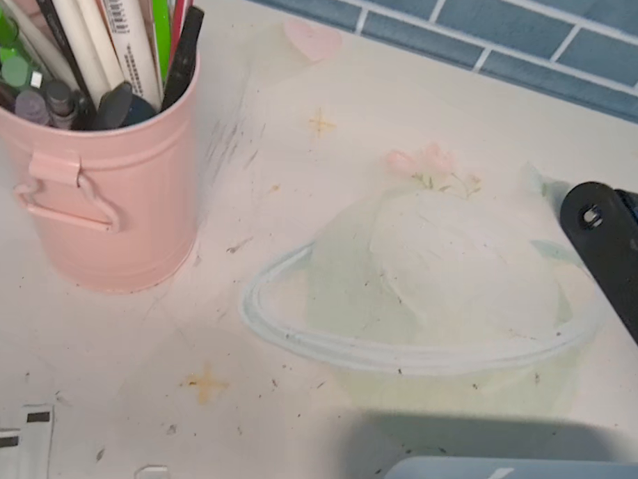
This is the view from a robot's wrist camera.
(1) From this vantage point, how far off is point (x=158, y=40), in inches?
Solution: Roughly 8.7 in from the viewpoint.
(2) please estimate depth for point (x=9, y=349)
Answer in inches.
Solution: Roughly 9.3 in.
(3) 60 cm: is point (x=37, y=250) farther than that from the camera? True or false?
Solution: false
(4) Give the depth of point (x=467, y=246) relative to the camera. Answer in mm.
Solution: The camera is 358 mm from point (x=467, y=246).
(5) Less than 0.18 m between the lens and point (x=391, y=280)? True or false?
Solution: false
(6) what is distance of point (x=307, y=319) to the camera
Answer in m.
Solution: 0.290 m.
